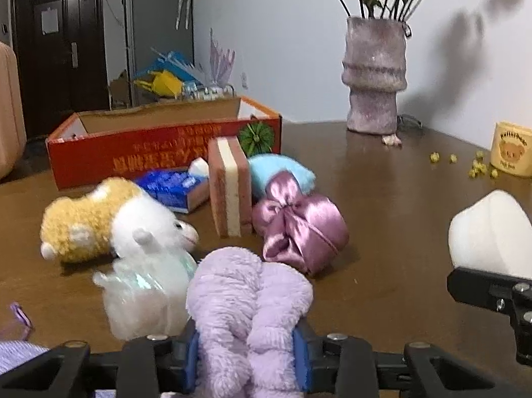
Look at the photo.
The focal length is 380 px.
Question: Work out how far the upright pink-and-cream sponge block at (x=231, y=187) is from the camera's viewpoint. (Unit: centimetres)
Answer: Somewhere near 33 centimetres.

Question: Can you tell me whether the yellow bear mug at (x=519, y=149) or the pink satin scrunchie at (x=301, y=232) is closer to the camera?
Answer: Closer: the pink satin scrunchie

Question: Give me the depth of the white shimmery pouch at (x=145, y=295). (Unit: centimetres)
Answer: 19 centimetres, roughly.

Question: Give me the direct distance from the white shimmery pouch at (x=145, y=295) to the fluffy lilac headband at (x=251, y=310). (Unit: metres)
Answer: Around 0.08 metres, point to point.

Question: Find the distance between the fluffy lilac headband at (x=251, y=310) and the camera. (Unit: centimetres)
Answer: Around 14 centimetres.

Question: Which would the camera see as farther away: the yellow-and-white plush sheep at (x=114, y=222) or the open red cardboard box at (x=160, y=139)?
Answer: The open red cardboard box.

